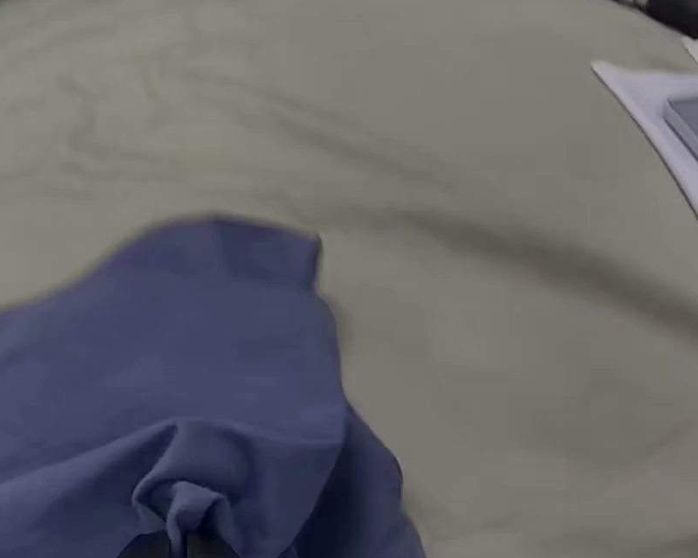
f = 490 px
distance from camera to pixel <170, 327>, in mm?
Roughly 174 mm.
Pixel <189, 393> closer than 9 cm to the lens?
no
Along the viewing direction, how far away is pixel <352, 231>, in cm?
About 21.9 cm from the camera.
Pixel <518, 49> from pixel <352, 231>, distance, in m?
Around 0.221 m, point to point.
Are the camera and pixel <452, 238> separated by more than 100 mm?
yes
